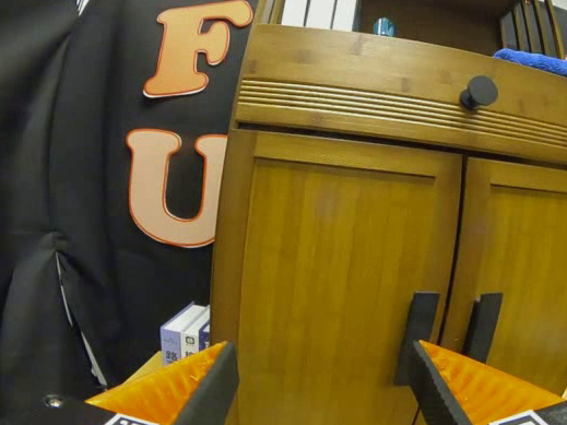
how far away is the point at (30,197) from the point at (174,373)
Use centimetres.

88.0 cm

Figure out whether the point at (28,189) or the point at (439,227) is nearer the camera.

The point at (439,227)

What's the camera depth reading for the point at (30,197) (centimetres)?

73.7 cm

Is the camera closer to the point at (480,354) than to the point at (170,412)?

No

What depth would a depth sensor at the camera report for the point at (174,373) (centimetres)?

12.1 cm

